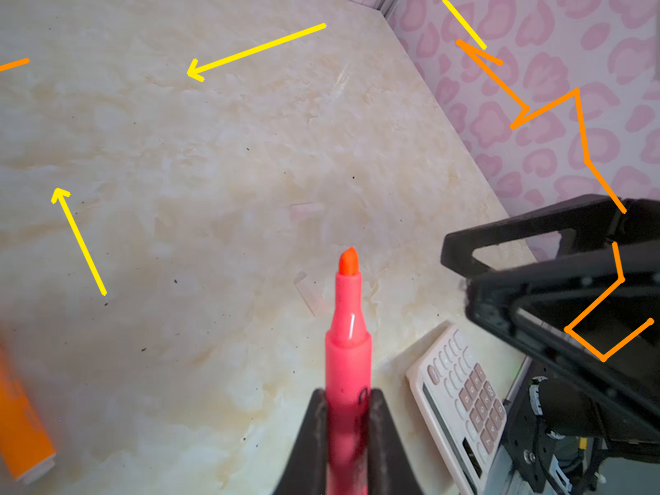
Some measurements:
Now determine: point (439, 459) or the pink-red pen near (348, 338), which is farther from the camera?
Point (439, 459).
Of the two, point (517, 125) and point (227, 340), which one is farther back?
Point (517, 125).
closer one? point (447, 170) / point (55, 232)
Point (55, 232).
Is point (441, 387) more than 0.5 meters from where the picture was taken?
No.
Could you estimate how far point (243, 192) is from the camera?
0.285 meters.
